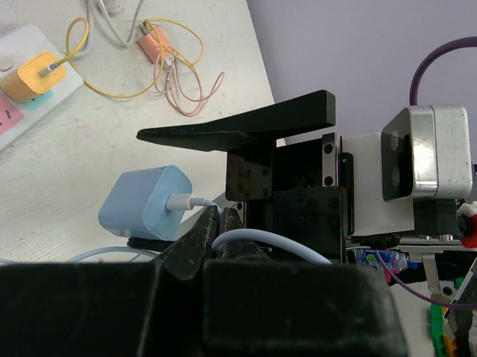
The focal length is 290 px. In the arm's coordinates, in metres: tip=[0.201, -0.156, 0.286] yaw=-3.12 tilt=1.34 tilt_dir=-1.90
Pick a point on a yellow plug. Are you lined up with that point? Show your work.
Yellow plug: pixel (24, 83)
Where the gripper would land if lowered straight down: (172, 219)
Error right in the picture ≈ -0.042 m
Error up in the picture ≈ 0.130 m
Picture right, in the arm's axes = (cos(yaw), sin(yaw)) = (cos(-3.12), sin(-3.12)) = (-1.000, -0.022)
Picture up, in the arm's axes = (-sin(yaw), cos(yaw)) = (0.022, -1.000)
Move = error right × picture right + error up × picture up = -0.042 × (-1.000, -0.022) + 0.130 × (0.022, -1.000) = (0.045, -0.129) m
New position = tip + move = (0.201, -0.156) + (0.045, -0.129) = (0.246, -0.285) m
Distance to move = √(0.045² + (-0.129)²) = 0.137 m
Lined up (within 0.02 m)? 0.137 ≥ 0.02, so no
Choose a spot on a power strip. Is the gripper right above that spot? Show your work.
Power strip: pixel (25, 42)
Where the gripper would land if lowered straight down: (172, 219)
Error right in the picture ≈ -0.039 m
Error up in the picture ≈ 0.195 m
Picture right, in the arm's axes = (cos(yaw), sin(yaw)) = (cos(-3.12), sin(-3.12)) = (-1.000, -0.022)
Picture up, in the arm's axes = (-sin(yaw), cos(yaw)) = (0.022, -1.000)
Move = error right × picture right + error up × picture up = -0.039 × (-1.000, -0.022) + 0.195 × (0.022, -1.000) = (0.043, -0.194) m
New position = tip + move = (0.201, -0.156) + (0.043, -0.194) = (0.244, -0.350) m
Distance to move = √(0.043² + (-0.194)²) = 0.199 m
Lined up (within 0.02 m)? 0.199 ≥ 0.02, so no
